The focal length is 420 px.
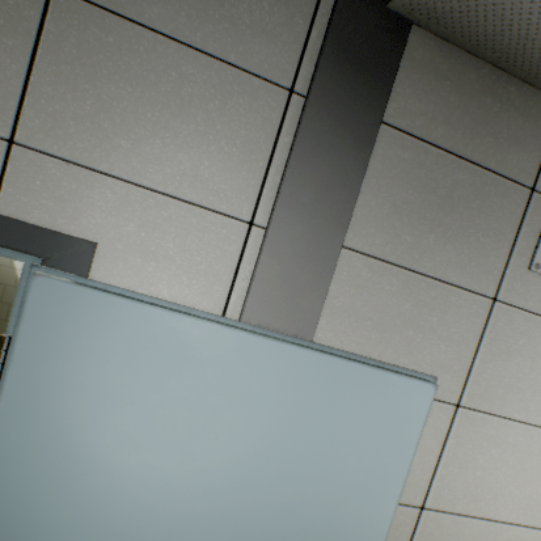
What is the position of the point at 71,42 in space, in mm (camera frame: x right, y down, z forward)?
(-630, -710, 1341)

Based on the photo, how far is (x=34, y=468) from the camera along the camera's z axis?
4.15ft

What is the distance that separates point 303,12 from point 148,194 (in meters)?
0.84

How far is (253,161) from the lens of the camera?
1.53 meters

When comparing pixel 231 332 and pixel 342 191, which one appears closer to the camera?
pixel 231 332

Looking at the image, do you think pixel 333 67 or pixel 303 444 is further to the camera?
pixel 333 67

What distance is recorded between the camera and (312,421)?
1452 mm

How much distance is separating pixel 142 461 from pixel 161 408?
0.64 ft

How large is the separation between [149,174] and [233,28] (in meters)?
0.57

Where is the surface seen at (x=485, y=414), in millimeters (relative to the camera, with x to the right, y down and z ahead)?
(958, 654, 1898)

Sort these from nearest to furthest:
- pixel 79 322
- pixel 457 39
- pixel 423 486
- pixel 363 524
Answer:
pixel 79 322, pixel 363 524, pixel 457 39, pixel 423 486

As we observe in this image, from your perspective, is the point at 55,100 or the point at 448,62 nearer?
the point at 55,100

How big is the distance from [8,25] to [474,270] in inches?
74.5

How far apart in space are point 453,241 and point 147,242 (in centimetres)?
123

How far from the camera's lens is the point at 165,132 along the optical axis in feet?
4.71

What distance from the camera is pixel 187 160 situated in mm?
1463

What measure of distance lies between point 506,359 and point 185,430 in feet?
4.75

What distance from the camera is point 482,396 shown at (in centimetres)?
189

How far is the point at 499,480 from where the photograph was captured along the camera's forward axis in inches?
76.7

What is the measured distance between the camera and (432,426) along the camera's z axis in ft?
5.98

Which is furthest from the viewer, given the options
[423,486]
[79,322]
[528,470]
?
[528,470]

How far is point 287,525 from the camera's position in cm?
145

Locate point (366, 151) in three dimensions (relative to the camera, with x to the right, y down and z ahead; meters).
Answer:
(0.35, -0.43, 1.62)
